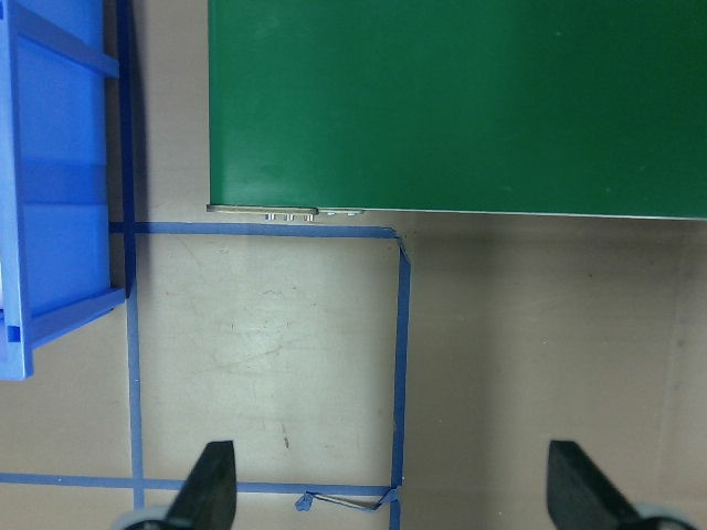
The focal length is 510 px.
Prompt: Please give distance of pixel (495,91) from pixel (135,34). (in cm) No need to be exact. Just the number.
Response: 29

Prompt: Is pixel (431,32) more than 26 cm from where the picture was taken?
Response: yes

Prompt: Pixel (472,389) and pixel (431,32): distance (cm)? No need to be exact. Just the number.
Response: 30

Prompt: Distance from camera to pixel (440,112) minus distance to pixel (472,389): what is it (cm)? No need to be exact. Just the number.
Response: -10

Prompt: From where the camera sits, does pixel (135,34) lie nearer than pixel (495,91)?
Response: no

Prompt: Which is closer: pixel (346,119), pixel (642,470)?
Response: pixel (346,119)

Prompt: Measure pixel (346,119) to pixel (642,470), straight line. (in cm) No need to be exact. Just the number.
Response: 41

